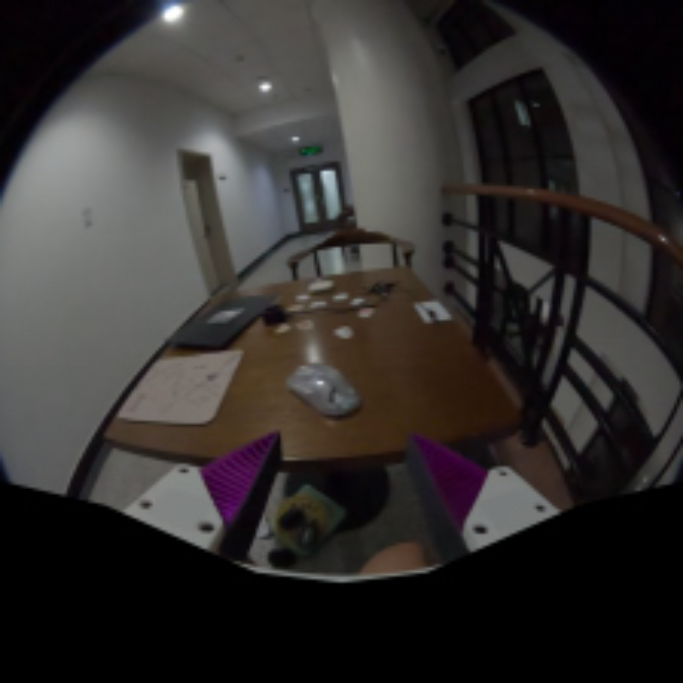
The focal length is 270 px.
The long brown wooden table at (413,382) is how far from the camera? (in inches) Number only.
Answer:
15
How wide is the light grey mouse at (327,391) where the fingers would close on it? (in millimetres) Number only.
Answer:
56
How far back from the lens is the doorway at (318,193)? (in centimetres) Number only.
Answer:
621
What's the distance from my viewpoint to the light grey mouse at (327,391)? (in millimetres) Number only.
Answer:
359
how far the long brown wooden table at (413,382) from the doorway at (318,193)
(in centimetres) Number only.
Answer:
704
